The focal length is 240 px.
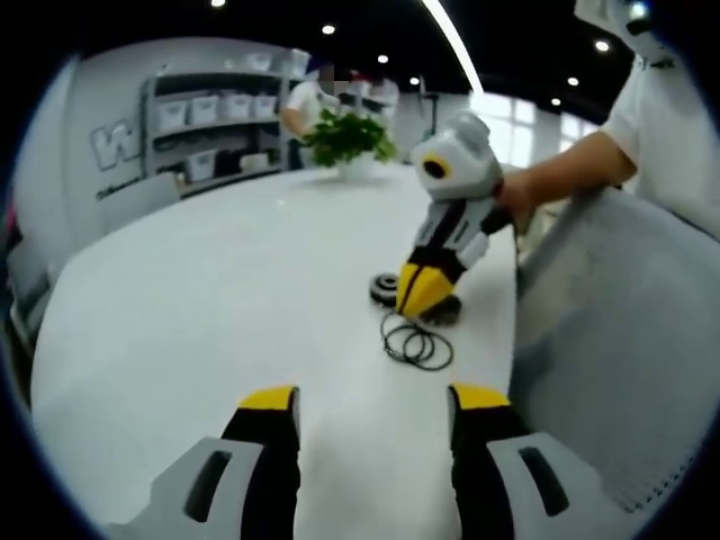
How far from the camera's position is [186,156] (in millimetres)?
1686

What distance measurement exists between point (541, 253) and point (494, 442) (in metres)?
0.348

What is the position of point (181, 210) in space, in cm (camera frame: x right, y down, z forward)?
(-66.6, -24.0, 64.3)

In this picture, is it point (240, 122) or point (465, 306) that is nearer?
point (465, 306)

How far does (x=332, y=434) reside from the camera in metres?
0.131

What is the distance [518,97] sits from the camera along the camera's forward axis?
3081 mm

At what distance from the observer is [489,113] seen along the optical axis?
358.6 centimetres

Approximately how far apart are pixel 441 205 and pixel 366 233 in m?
0.199

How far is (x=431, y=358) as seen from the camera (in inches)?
7.46

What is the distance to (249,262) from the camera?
1.056 ft

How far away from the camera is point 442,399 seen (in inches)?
6.09

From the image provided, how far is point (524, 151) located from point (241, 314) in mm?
5342

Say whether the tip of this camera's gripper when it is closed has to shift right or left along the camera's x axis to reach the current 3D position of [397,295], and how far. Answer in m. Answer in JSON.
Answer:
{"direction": "right", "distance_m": 0.024}

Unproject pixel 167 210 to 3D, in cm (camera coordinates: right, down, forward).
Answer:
(-80.4, -26.8, 68.1)

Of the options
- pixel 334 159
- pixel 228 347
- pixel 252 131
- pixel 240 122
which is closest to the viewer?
pixel 228 347

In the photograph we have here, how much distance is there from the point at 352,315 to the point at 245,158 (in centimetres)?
254.5

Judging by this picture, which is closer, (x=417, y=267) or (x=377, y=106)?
(x=417, y=267)

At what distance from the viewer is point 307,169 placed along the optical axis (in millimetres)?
1385

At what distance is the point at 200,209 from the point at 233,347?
66.5cm

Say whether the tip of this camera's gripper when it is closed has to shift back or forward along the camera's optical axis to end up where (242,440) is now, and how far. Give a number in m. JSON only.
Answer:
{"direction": "back", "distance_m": 0.057}

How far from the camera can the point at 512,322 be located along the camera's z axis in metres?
0.227

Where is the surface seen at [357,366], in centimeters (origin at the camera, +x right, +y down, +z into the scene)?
(-0.8, 7.0, 18.2)

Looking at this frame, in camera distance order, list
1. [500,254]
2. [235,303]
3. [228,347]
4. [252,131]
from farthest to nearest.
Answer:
1. [252,131]
2. [500,254]
3. [235,303]
4. [228,347]

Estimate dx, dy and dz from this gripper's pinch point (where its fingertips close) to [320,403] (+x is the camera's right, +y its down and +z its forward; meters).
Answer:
(-0.037, 0.030, 0.035)

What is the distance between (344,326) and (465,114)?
22.9cm

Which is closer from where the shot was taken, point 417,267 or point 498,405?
point 498,405

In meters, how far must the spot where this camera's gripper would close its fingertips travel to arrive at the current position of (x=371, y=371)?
0.064
